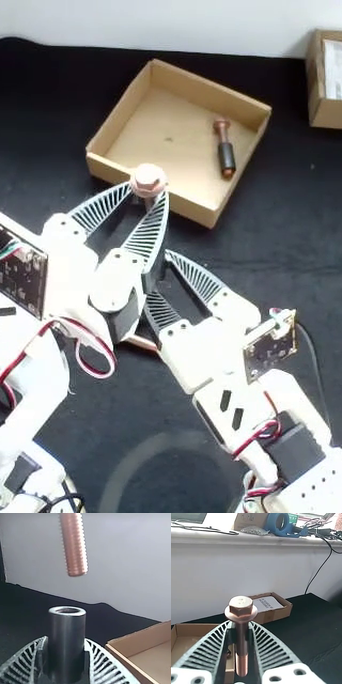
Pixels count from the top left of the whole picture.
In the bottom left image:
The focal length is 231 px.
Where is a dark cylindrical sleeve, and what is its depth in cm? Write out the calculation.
Position in the image: (67, 623)
Endpoints: (62, 683), (68, 606)
Size in the image = √((68 − 62)² + (683 − 606)²) = 77 px
Actual size ≈ 4.1 cm
Distance = focal length × actual size ÷ size in the image = 231 × 4.1 ÷ 77 = 12.3 cm
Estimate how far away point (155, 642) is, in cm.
40.8
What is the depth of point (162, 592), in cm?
48.9
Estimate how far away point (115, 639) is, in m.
0.36
